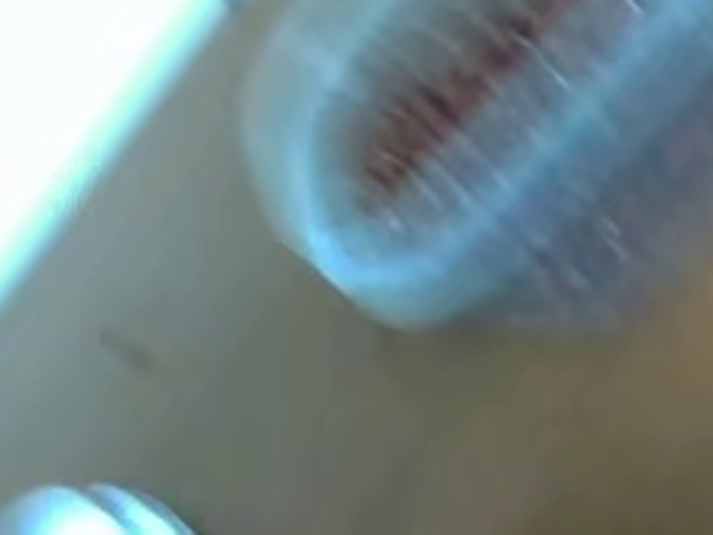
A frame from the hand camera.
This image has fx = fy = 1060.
(1) What's the camera's distance to pixel (400, 160)?
Solution: 29.1 centimetres, roughly.
(2) Quick one: depth of pixel (675, 290)?
Solution: The depth is 26.0 centimetres.
(3) What's farther from the viewpoint: pixel (17, 1) or pixel (299, 192)?
Solution: Pixel (17, 1) sits farther back.
(4) What's nearer the camera in this picture, pixel (384, 410) or pixel (397, 277)?
Solution: Pixel (397, 277) is in front.
(5) What's the distance to pixel (241, 160) from the camera position?
Solution: The depth is 48.5 centimetres.
